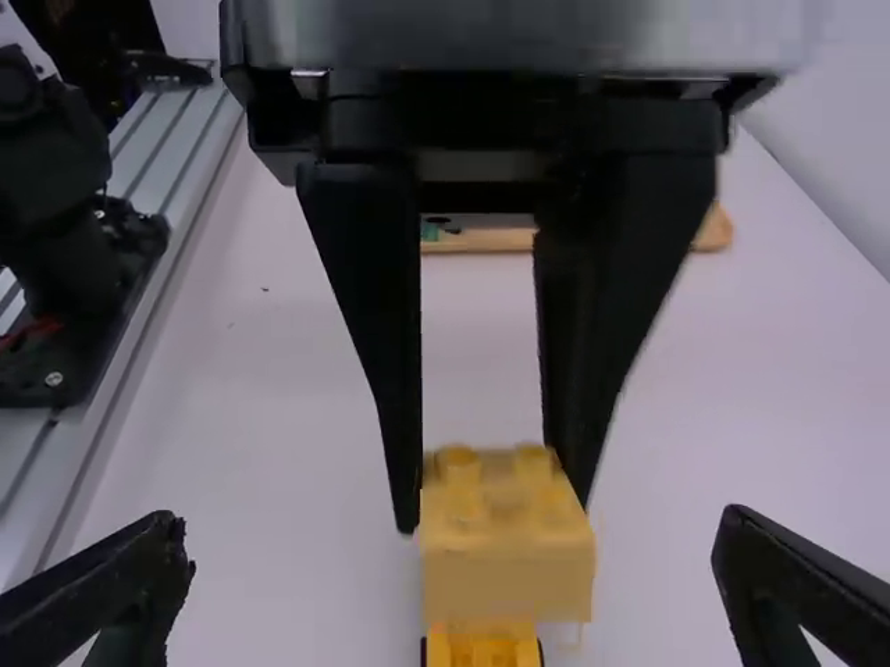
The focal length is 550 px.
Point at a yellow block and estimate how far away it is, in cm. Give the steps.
Pixel: (505, 534)
Edges: (419, 536), (593, 532)
Size in pixels = √((593 − 419)² + (536 − 532)²) = 174 px
Physical size ≈ 3.2 cm
Depth = focal length × physical size / size in pixels = 550 × 3.2 / 174 = 10.1 cm
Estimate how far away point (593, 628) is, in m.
0.299
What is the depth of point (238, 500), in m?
0.344
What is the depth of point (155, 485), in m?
0.349
